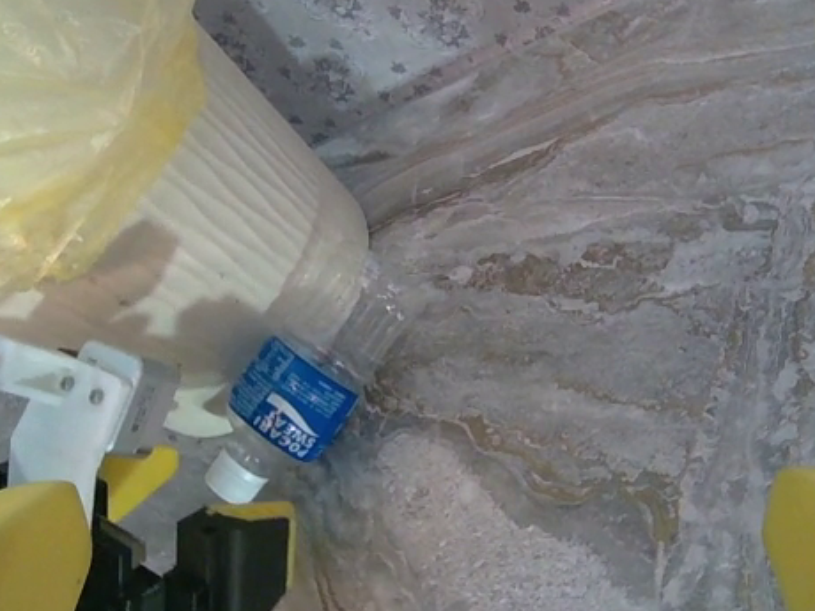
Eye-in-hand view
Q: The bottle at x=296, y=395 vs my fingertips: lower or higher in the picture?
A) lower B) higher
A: B)
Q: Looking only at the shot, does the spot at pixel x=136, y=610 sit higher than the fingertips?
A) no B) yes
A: A)
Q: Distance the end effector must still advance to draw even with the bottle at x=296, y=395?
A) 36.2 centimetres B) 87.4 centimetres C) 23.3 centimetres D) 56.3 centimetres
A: C)
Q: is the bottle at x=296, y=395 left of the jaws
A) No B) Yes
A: B)
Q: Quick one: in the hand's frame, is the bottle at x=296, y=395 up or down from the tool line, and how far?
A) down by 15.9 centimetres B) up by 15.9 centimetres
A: A)
